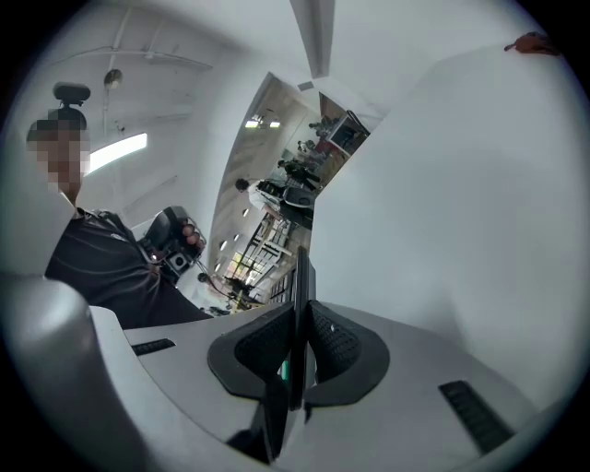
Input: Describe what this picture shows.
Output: A fisheye view past a gripper's dark jaws shows white surfaces, a person in dark clothing holding a black device on the left, and a room with other people and equipment in the background.
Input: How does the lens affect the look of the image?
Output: It is a wide fisheye view with curved distortion and dark corners.
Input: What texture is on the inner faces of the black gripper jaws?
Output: A fine, bumpy grid-like texture.
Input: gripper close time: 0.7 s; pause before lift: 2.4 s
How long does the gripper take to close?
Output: The gripper takes 0.7 s to close.
Input: Report the depth value at pixel (324, 212). Answer in centimeters. Digits only.
Output: 50.6
